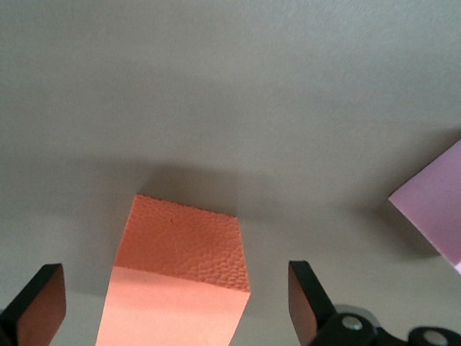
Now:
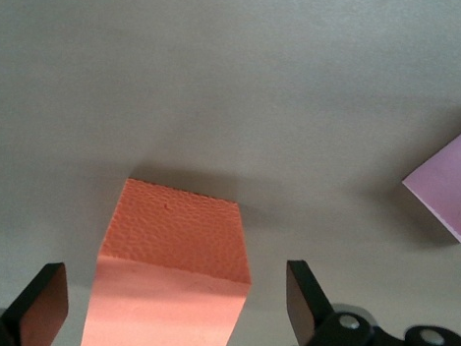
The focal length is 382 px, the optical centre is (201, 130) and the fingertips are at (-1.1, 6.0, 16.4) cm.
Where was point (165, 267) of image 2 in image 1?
[174, 277]
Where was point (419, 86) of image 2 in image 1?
[402, 111]
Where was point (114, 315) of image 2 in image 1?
[125, 321]
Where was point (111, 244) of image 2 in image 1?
[124, 256]
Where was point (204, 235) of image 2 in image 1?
[208, 248]
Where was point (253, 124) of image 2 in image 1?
[252, 143]
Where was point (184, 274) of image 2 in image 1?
[190, 284]
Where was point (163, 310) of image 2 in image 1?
[170, 316]
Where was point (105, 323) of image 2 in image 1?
[117, 329]
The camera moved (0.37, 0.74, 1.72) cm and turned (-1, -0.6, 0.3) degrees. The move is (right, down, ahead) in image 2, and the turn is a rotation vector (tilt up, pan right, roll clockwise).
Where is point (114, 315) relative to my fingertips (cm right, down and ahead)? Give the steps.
Same point in image 1: (125, 321)
Lens distortion: small
Without the rotation = (125, 321) rotated by (1, 0.6, -0.3) degrees = (131, 313)
Disparity in x = 131 - 114 = 17 px
Pixels from centre = 131 - 201 = -70 px
Depth = (focal length × move right - pixels from centre × move ahead) / disparity = (382 × 0.37 - (-70) × 1.72) / 17 = (141.34 - (-120.4)) / 17 = 261.74 / 17 = 15.4 cm
Right of the camera = (x - centre x) × depth / focal length = (114 - 201) × 15.4 / 382 = -3.5 cm
Down from the camera = (y - centre y) × depth / focal length = (315 - 130) × 15.4 / 382 = 7.5 cm
From the fingertips = (right, down, depth) - fingertips = (-3.5, 7.5, 15.4) - (-1.1, 6.0, 16.4) = (-2.4, 1.5, -1.0) cm
Would closing now pinch that exact spot? maybe
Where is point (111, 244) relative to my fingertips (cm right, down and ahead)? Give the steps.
Same point in image 1: (124, 256)
Lens distortion: small
Without the rotation = (124, 256) rotated by (1, 0.6, -0.3) degrees = (129, 249)
Disparity in x = 129 - 111 = 18 px
Pixels from centre = 129 - 201 = -72 px
Depth = (focal length × move right - pixels from centre × move ahead) / disparity = (382 × 0.37 - (-72) × 1.72) / 18 = (141.34 - (-123.84)) / 18 = 265.18 / 18 = 14.7 cm
Right of the camera = (x - centre x) × depth / focal length = (111 - 201) × 14.7 / 382 = -3.5 cm
Down from the camera = (y - centre y) × depth / focal length = (244 - 130) × 14.7 / 382 = 4.4 cm
From the fingertips = (right, down, depth) - fingertips = (-3.5, 4.4, 14.7) - (-1.1, 6.0, 16.4) = (-2.4, -1.6, -1.7) cm
Would closing now pinch that exact spot? maybe
